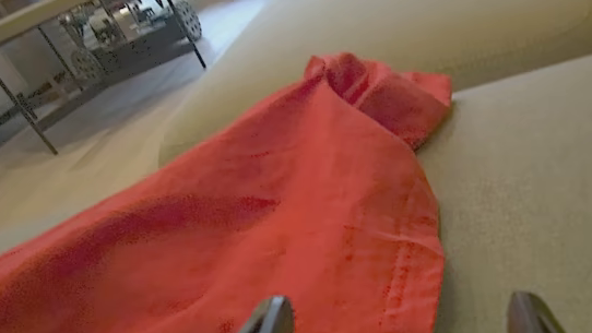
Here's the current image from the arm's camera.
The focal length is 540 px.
what depth is pixel (299, 215) at Its depth is about 21.5 cm.
From this vantage point, how far off is pixel (95, 131)? The camera is 213.2 cm from pixel (95, 131).
Relative to the camera, is pixel (134, 70) farther off than pixel (185, 205)? yes
